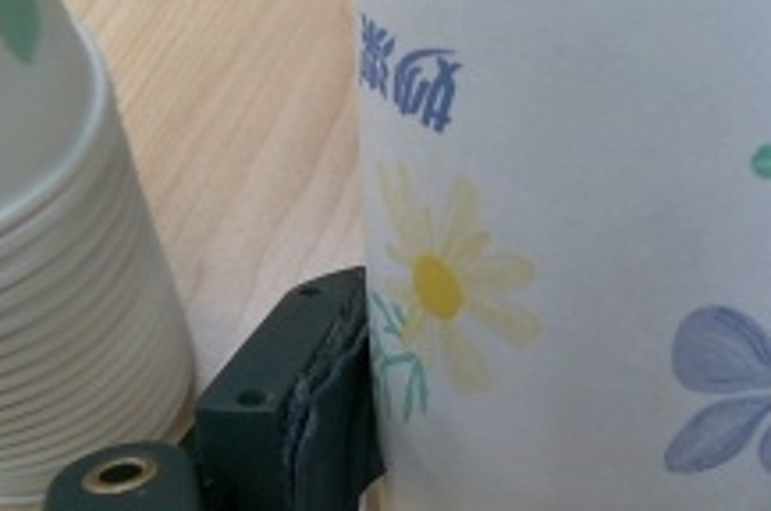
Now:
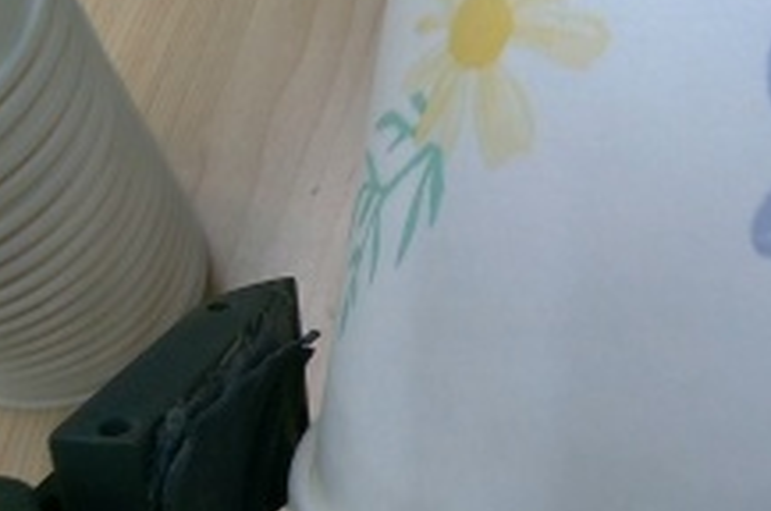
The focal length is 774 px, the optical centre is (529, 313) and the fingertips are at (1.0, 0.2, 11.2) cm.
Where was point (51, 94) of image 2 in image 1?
[86, 205]
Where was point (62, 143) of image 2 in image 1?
[87, 250]
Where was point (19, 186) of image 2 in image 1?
[40, 284]
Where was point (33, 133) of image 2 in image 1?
[65, 237]
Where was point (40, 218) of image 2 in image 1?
[52, 316]
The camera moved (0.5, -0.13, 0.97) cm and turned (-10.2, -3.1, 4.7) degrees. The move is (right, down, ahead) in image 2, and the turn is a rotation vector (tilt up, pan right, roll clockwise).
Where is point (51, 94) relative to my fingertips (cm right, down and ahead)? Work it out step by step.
Same point in image 1: (86, 205)
Lens distortion: small
Corrected for the turn = (86, 205) rotated by (10.2, 3.1, -4.7) degrees = (112, 101)
Parallax in x = 112 - 51 = 61 px
Pixels from centre = 112 - 529 = -417 px
Depth = (focal length * move right - pixels from centre * move ahead) / parallax = (774 * 0.5 - (-417) * 0.97) / 61 = (387 - (-404.49)) / 61 = 791.49 / 61 = 13.0 cm
Right of the camera = (x - centre x) * depth / focal length = (51 - 529) * 13.0 / 774 = -8.0 cm
Down from the camera = (y - centre y) * depth / focal length = (94 - 313) * 13.0 / 774 = -3.7 cm
Offset = (right, down, depth) - fingertips = (-8.0, -3.7, 13.0) - (1.0, 0.2, 11.2) = (-9.0, -3.9, 1.8) cm
Between the fingers? no
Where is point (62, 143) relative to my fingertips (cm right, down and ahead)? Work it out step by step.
Same point in image 1: (87, 250)
Lens distortion: small
Corrected for the turn = (87, 250) rotated by (10.2, 3.1, -4.7) degrees = (121, 147)
Parallax in x = 121 - 62 = 59 px
Pixels from centre = 121 - 529 = -408 px
Depth = (focal length * move right - pixels from centre * move ahead) / parallax = (774 * 0.5 - (-408) * 0.97) / 59 = (387 - (-395.76)) / 59 = 782.76 / 59 = 13.3 cm
Right of the camera = (x - centre x) * depth / focal length = (62 - 529) * 13.3 / 774 = -8.0 cm
Down from the camera = (y - centre y) * depth / focal length = (143 - 313) * 13.3 / 774 = -2.9 cm
Offset = (right, down, depth) - fingertips = (-8.0, -2.9, 13.3) - (1.0, 0.2, 11.2) = (-9.0, -3.1, 2.1) cm
Between the fingers? no
